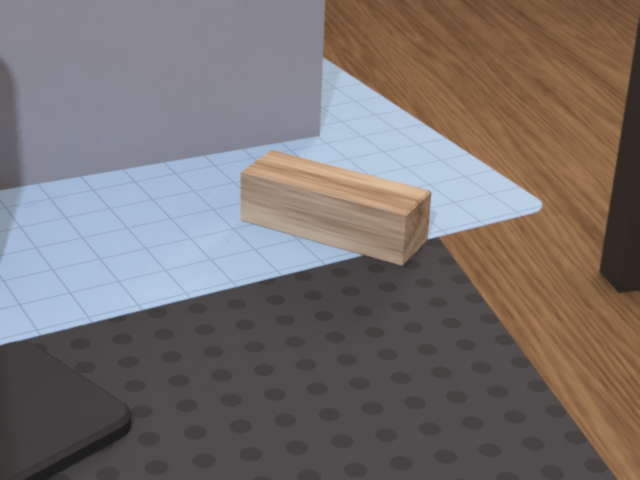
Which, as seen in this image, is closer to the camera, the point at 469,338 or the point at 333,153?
the point at 469,338

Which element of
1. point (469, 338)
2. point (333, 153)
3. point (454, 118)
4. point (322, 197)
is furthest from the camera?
point (454, 118)

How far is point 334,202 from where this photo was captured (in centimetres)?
61.3

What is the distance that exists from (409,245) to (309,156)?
12.2cm

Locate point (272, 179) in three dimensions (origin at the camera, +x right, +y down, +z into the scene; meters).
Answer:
(-0.023, -0.029, 0.625)

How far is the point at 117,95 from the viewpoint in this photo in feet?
2.20

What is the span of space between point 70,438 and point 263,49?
0.943ft

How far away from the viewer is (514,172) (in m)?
2.64

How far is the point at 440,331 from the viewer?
1.849ft

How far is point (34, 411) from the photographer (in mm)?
489

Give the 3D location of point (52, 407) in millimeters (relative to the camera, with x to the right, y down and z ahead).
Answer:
(-100, 62, 492)

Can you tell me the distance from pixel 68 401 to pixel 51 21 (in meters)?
0.22

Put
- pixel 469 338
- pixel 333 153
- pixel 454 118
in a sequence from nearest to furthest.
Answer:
pixel 469 338 → pixel 333 153 → pixel 454 118

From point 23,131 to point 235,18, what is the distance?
123 millimetres

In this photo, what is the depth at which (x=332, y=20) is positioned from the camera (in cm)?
341.1

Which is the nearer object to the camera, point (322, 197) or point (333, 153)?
point (322, 197)

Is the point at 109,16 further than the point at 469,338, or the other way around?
the point at 109,16

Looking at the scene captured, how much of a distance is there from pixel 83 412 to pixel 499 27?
9.956 ft

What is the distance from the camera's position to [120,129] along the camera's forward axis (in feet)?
2.23

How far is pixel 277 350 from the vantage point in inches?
21.50

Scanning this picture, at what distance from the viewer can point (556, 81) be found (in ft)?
10.13

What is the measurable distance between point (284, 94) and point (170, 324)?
19.8cm

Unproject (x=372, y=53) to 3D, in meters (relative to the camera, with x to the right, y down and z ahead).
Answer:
(0.128, -0.454, 3.207)
